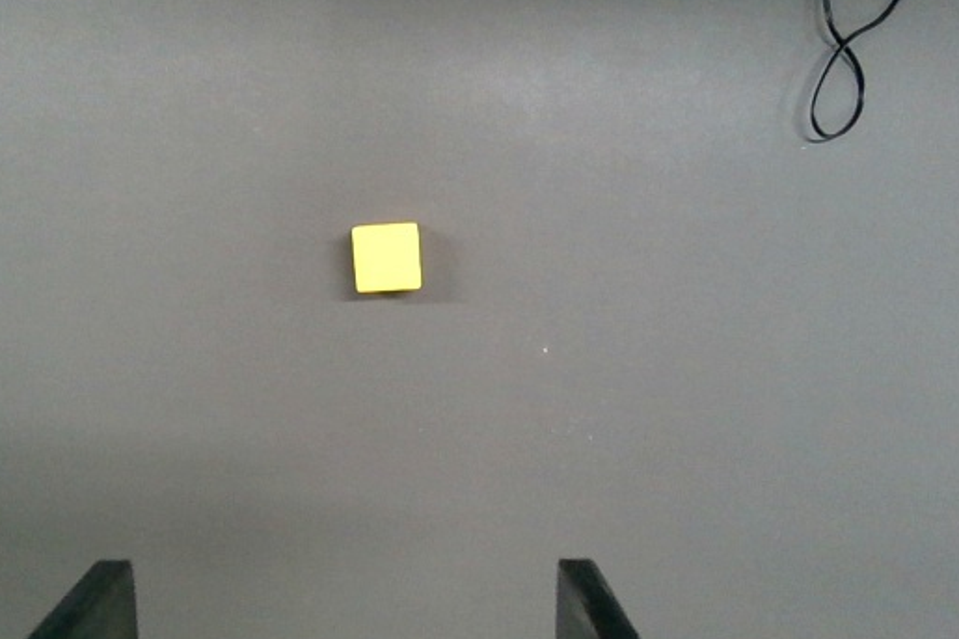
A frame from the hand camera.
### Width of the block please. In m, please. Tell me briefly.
Approximately 0.051 metres.

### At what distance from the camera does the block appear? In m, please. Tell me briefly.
Somewhere near 0.548 metres.

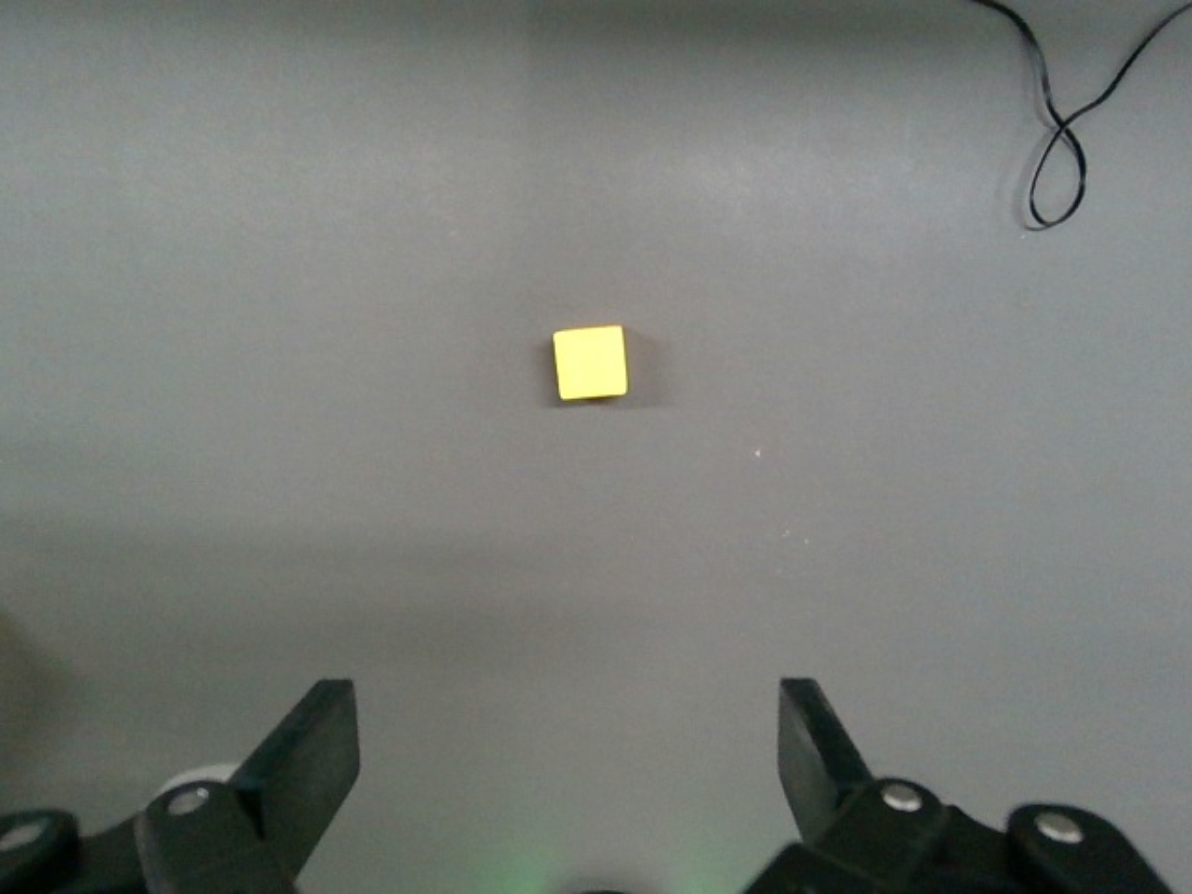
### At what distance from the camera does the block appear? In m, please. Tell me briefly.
Somewhere near 0.529 metres.

